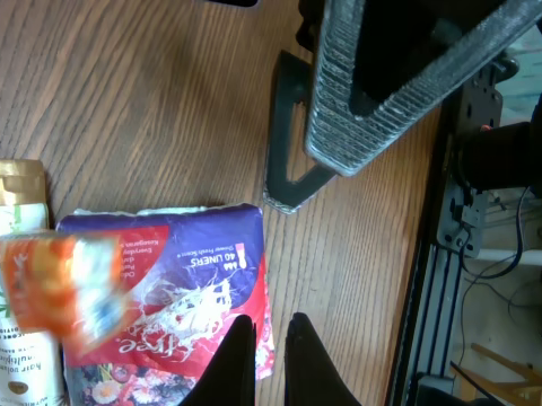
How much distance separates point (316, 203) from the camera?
33.5 centimetres

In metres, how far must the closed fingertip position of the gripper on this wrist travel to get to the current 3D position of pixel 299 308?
0.24

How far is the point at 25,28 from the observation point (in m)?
0.24

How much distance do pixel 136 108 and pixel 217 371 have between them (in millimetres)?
244

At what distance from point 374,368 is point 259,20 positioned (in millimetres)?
340

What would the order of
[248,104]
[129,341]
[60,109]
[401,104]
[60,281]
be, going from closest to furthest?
[401,104] → [60,281] → [129,341] → [60,109] → [248,104]

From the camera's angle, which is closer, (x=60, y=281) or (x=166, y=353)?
(x=60, y=281)

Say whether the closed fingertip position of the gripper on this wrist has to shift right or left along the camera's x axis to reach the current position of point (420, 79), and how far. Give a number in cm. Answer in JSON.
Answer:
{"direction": "right", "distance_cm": 3.9}

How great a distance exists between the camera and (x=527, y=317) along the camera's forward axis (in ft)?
7.01

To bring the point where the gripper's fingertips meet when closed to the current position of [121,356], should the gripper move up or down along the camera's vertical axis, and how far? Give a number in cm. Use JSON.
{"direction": "down", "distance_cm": 5.3}

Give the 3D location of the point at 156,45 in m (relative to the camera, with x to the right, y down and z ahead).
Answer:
(-0.088, -0.121, 0.278)

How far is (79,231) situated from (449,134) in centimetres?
36.7

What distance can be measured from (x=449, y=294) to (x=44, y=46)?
0.42m

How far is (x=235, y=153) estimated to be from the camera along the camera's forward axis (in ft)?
0.99

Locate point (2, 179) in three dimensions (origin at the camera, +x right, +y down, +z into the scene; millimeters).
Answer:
(-144, -12, 193)

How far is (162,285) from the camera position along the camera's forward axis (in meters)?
0.21

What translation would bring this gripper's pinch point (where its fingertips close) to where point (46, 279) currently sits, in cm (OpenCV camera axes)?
(-10.7, 0.3, 8.1)

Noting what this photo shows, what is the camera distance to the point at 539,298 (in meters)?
2.20

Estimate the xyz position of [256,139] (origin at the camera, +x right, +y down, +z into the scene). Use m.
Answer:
(-0.012, -0.054, 0.313)

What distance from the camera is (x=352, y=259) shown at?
13.81 inches

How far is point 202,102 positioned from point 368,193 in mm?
181

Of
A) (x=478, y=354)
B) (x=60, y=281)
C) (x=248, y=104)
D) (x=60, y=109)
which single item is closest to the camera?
(x=60, y=281)

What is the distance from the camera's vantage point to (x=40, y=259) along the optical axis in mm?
176

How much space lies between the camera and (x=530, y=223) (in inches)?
87.48

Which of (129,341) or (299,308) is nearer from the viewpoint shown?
(129,341)

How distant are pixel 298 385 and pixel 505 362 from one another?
2.25 metres
